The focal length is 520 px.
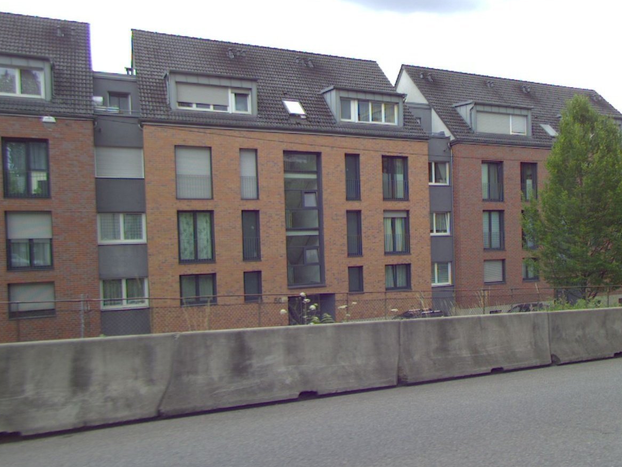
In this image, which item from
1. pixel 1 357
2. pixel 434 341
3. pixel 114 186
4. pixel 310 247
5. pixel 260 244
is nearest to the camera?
pixel 1 357

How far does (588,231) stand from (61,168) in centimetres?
1970

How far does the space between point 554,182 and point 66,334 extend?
1940 centimetres

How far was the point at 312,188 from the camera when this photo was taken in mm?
27244

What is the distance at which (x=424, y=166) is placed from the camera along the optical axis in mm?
28239

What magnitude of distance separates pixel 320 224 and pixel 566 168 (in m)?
13.1

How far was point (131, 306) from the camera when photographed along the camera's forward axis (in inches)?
927

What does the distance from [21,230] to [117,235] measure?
11.8 feet

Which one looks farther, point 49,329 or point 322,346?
point 49,329

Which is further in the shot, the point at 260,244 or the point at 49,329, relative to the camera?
the point at 260,244

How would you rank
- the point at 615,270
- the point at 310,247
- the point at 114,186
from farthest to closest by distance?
the point at 310,247 → the point at 114,186 → the point at 615,270

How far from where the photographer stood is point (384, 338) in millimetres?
6923

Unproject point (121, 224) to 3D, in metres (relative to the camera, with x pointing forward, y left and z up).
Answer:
(23.72, 8.30, 0.34)

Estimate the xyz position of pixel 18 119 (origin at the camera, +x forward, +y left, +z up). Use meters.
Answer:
(21.58, 11.41, 4.28)

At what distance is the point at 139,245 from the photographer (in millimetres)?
23790

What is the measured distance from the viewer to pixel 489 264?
30147 mm

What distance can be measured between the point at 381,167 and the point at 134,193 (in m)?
12.3

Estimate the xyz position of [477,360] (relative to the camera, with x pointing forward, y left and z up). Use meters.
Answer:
(7.39, -2.41, -1.76)

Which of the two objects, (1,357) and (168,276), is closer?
(1,357)

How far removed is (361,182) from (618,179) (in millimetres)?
13760

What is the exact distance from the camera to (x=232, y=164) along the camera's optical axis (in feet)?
80.4

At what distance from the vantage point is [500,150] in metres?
30.3

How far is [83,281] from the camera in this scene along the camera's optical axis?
22.2 m
